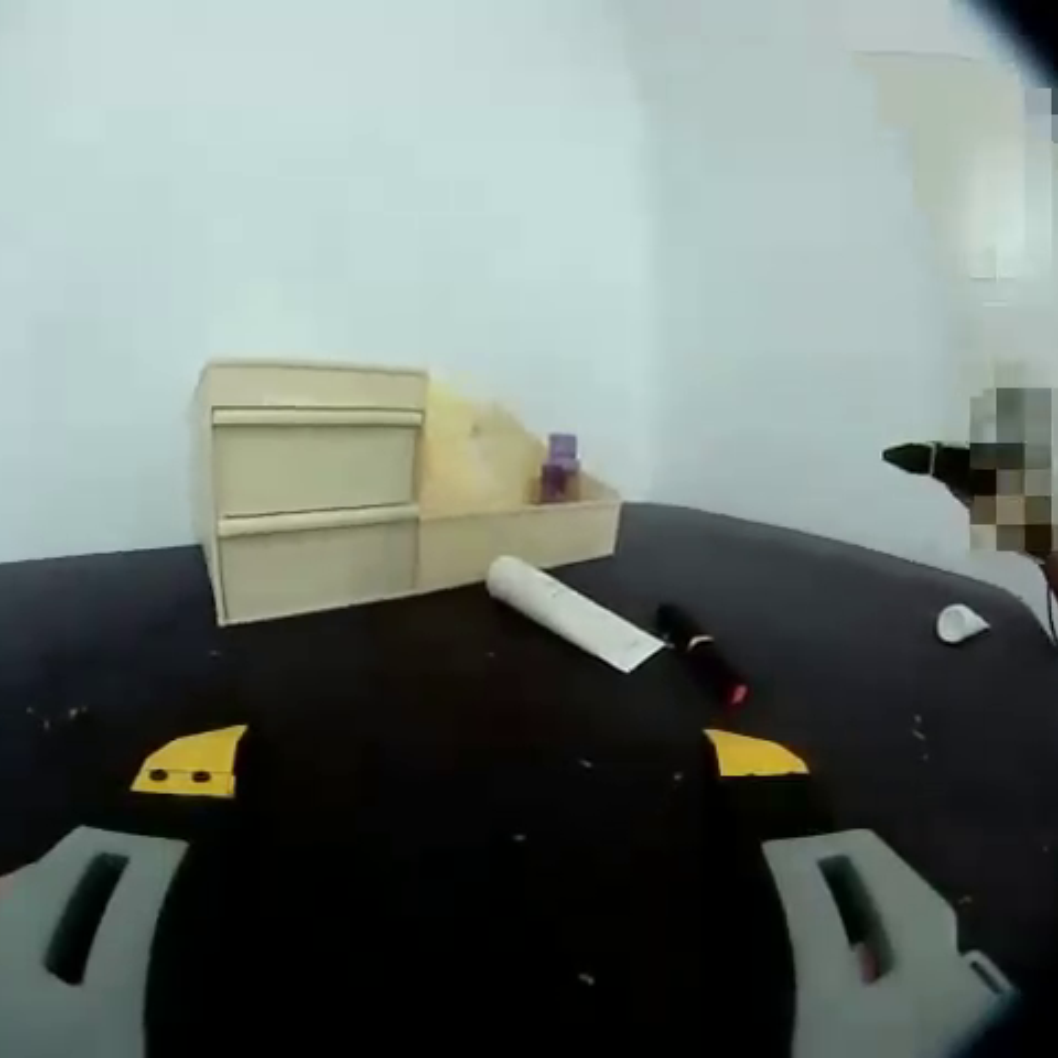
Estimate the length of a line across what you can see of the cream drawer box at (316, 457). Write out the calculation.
Real span ≈ 5.7 cm
Endpoints: (316, 411), (316, 510)
Span in pixels = 510 − 411 = 99 px
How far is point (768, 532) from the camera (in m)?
0.569
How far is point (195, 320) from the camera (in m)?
0.352
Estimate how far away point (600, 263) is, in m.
0.626
